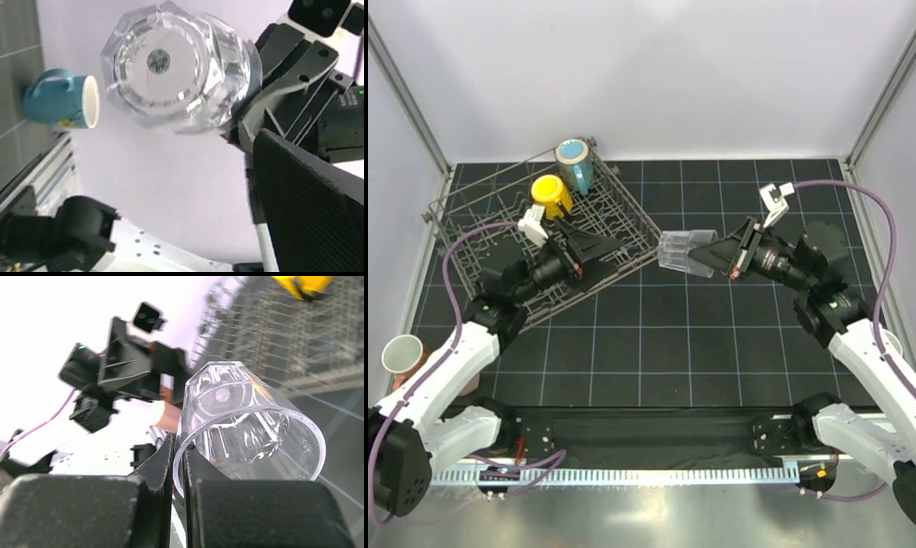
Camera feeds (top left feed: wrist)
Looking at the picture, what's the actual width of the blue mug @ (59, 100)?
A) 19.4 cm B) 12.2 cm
B)

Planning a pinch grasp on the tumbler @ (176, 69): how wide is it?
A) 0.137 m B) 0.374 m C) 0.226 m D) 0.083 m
D)

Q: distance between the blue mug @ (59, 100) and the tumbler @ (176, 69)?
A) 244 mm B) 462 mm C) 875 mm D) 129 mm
B)

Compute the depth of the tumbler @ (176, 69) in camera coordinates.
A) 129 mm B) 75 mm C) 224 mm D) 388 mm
C)

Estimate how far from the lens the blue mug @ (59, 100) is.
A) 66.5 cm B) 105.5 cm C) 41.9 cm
A)

